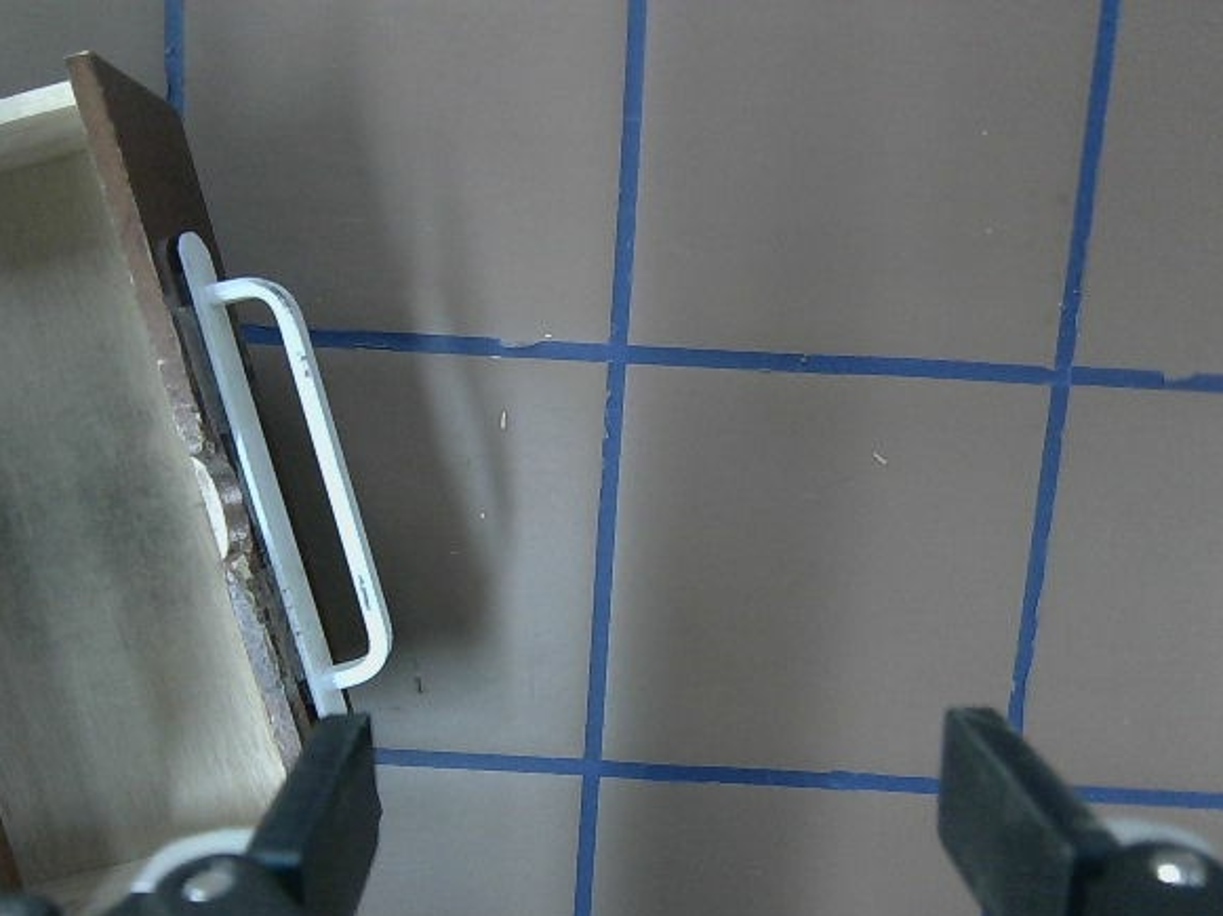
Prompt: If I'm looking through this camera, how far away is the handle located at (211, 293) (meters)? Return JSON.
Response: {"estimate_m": 0.366}

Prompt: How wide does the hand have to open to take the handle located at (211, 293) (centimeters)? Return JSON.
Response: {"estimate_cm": 3.8}

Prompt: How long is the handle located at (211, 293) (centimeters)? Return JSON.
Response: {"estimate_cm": 16.0}

